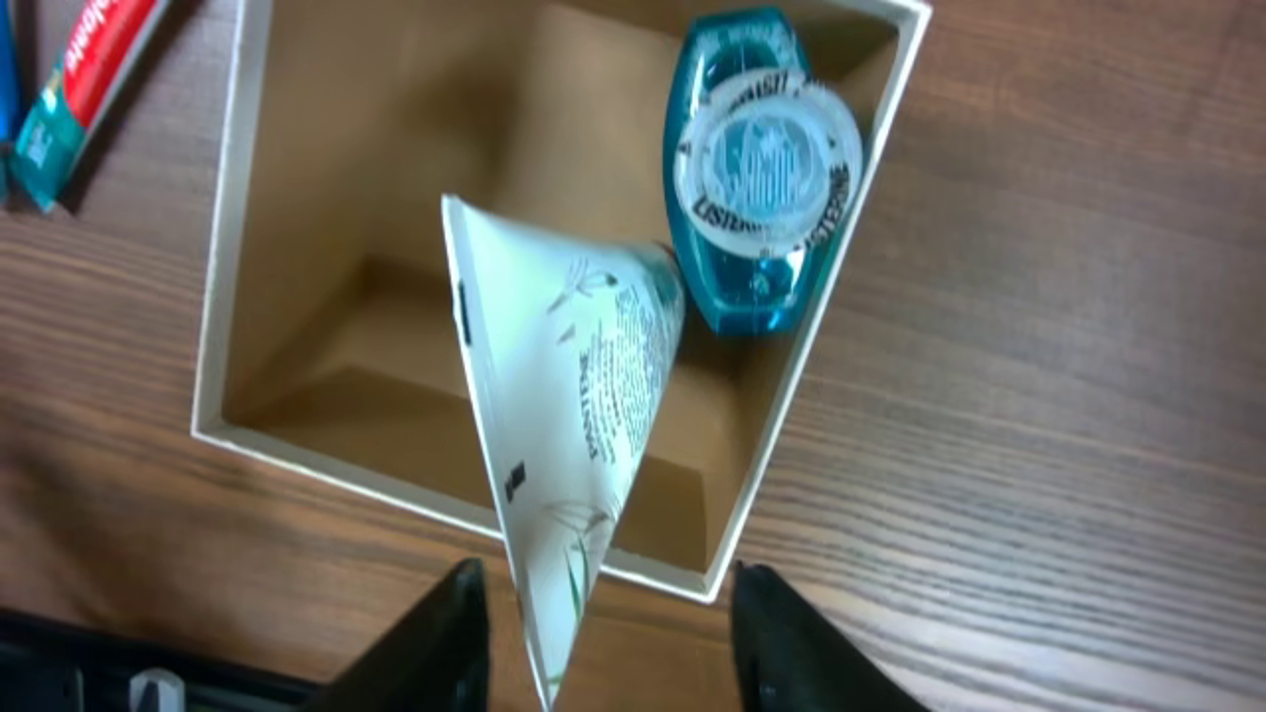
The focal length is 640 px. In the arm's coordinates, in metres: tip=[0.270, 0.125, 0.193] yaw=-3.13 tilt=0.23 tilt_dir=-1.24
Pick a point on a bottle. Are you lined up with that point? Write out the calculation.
Bottle: at (762, 139)
Going straight down, the gripper lands at: (662, 335)
Error right in the image ~ 0.025 m
Error up in the image ~ 0.071 m
Image right, in the arm's axes = (cos(yaw), sin(yaw)) = (cos(-3.13), sin(-3.13)) = (-1.000, -0.012)
Image up, in the arm's axes = (-sin(yaw), cos(yaw)) = (0.012, -1.000)
Move = error right * image right + error up * image up = 0.025 * (-1.000, -0.012) + 0.071 * (0.012, -1.000) = (-0.024, -0.071) m
Goal = tip + move = (0.270, 0.125) + (-0.024, -0.071) = (0.246, 0.054) m
Distance to move = sqrt((-0.024)**2 + (-0.071)**2) = 0.075 m
Lined up (within 0.02 m)? 0.075 >= 0.02, so no
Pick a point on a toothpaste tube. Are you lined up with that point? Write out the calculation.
Toothpaste tube: at (107, 66)
Going straight down, the gripper lands at: (662, 335)
Error right in the image ~ -0.244 m
Error up in the image ~ 0.117 m
Image right, in the arm's axes = (cos(yaw), sin(yaw)) = (cos(-3.13), sin(-3.13)) = (-1.000, -0.012)
Image up, in the arm's axes = (-sin(yaw), cos(yaw)) = (0.012, -1.000)
Move = error right * image right + error up * image up = -0.244 * (-1.000, -0.012) + 0.117 * (0.012, -1.000) = (0.245, -0.114) m
Goal = tip + move = (0.270, 0.125) + (0.245, -0.114) = (0.515, 0.011) m
Distance to move = sqrt(0.245**2 + (-0.114)**2) = 0.270 m
Lined up (within 0.02 m)? 0.270 >= 0.02, so no
